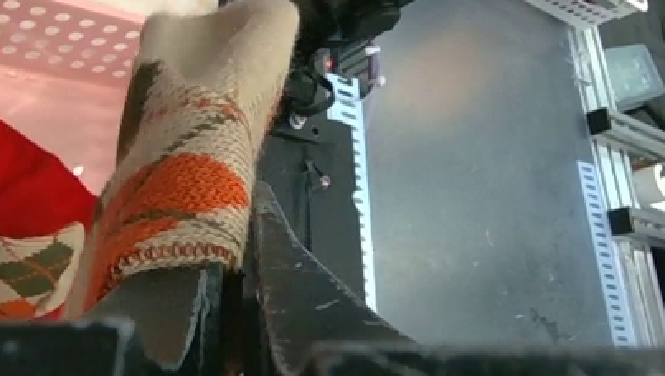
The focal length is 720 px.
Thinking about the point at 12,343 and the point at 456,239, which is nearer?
the point at 12,343

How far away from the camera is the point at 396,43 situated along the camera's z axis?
2.296 feet

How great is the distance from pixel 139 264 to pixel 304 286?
0.075 feet

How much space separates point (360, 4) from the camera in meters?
0.49

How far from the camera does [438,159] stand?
27.18 inches

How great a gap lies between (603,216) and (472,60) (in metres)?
0.24

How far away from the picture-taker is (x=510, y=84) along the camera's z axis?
0.81 meters

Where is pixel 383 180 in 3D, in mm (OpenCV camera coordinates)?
(42, -8, 632)

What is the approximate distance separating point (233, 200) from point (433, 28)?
2.198 feet

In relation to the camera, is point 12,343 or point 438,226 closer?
point 12,343

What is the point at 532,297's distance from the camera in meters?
0.73

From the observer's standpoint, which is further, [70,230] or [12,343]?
[70,230]

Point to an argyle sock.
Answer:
[192,159]

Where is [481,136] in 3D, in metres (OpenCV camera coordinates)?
(0.148, -0.054, 0.749)

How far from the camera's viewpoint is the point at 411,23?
727 mm

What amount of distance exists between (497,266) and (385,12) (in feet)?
1.01

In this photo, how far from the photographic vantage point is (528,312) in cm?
71.6

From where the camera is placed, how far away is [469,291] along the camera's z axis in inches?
26.15
